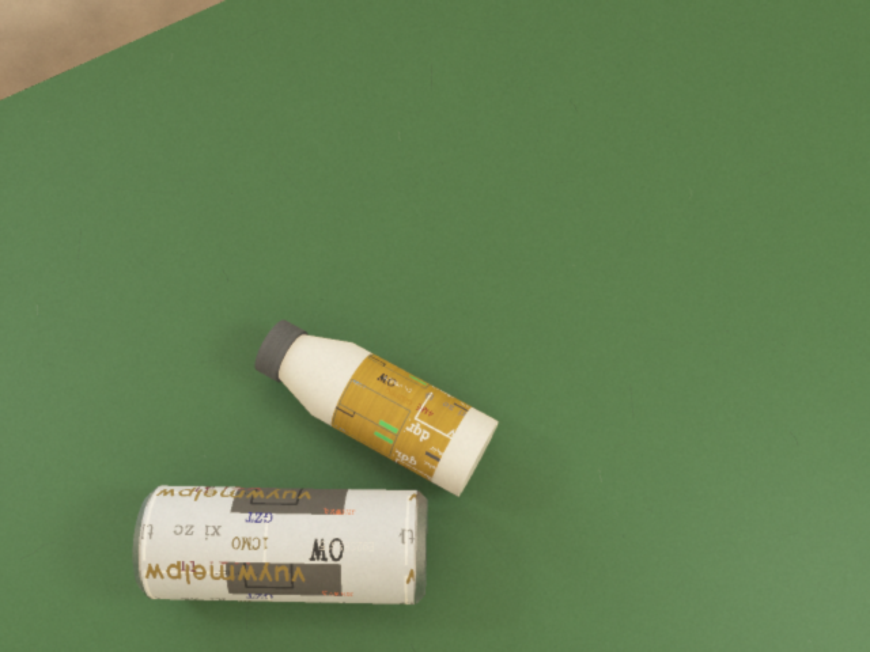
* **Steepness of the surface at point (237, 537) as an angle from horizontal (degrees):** 1
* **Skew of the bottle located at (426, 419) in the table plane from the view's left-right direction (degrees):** 29
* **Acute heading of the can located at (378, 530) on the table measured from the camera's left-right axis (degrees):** 1
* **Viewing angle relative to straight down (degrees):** 18
